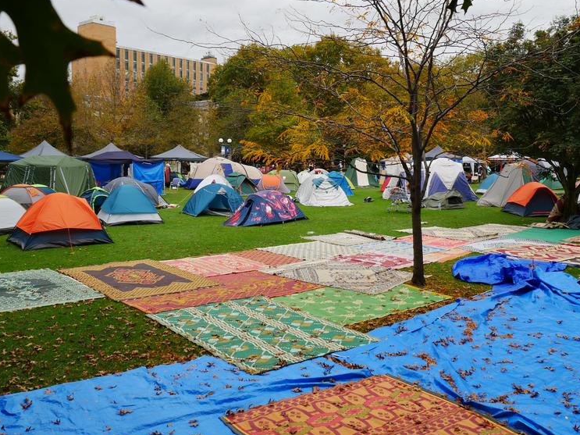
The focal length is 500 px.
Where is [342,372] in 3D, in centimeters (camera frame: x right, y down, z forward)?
(46, 134, 437)

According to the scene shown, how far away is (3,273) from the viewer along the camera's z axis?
331 inches

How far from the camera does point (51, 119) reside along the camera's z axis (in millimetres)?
31117

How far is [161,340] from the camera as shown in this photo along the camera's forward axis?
542cm

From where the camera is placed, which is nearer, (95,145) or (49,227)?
(49,227)

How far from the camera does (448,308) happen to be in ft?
20.1

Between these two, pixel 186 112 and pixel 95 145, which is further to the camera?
pixel 186 112

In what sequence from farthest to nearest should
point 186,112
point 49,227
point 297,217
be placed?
1. point 186,112
2. point 297,217
3. point 49,227

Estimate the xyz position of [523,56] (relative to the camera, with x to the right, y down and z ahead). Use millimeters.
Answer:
(2991, -2060, 6186)

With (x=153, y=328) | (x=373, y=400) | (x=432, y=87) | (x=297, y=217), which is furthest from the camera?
(x=297, y=217)

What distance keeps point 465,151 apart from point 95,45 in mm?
7856

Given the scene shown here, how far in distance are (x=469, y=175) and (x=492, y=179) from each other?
14.6 m

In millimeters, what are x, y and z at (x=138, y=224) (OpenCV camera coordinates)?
(-4363, 188, 14705)

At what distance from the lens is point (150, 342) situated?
17.7 ft

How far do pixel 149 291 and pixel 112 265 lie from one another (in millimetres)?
2055

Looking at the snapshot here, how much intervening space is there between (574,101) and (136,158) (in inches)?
668

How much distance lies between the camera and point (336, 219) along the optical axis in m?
16.0

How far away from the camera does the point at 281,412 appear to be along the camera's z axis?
3679 millimetres

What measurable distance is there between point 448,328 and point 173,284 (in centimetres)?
420

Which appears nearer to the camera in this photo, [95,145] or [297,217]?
[297,217]

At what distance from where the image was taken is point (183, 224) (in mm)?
14794

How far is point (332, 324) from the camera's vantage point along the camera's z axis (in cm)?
578

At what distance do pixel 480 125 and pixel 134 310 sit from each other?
803 cm
